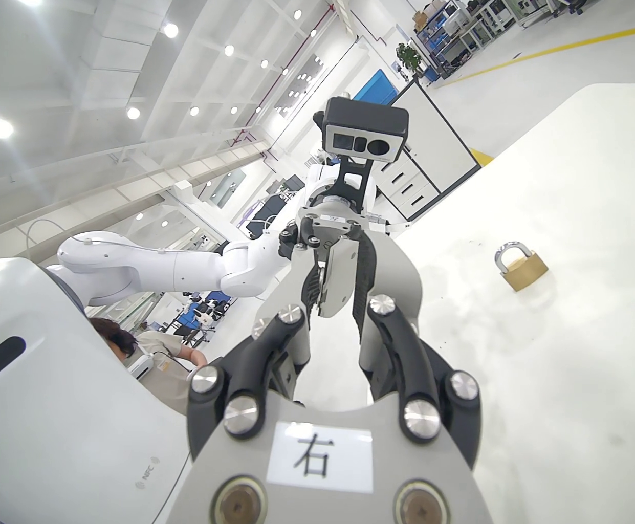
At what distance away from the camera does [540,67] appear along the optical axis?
2.328 meters

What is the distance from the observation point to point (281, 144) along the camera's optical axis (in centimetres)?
611.8

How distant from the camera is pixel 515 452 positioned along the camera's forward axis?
0.627 feet

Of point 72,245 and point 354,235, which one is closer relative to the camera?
point 354,235

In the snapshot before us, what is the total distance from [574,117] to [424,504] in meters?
0.621

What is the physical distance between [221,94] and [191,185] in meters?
2.052

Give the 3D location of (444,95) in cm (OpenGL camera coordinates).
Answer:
(251.0, 325.3, -444.1)

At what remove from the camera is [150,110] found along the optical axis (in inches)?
144.67

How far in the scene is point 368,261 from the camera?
110 millimetres

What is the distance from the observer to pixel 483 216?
0.423 metres

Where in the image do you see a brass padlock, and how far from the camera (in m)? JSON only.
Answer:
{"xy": [523, 267], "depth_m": 0.268}

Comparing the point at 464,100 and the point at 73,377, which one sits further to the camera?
the point at 464,100

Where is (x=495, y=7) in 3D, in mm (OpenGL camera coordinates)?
(3300, 4710, -3772)

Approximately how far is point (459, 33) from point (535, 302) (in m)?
6.715

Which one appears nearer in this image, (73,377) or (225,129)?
(73,377)

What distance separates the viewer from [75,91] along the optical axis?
2.545 meters

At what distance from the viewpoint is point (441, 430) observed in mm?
56

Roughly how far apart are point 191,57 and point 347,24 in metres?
4.162
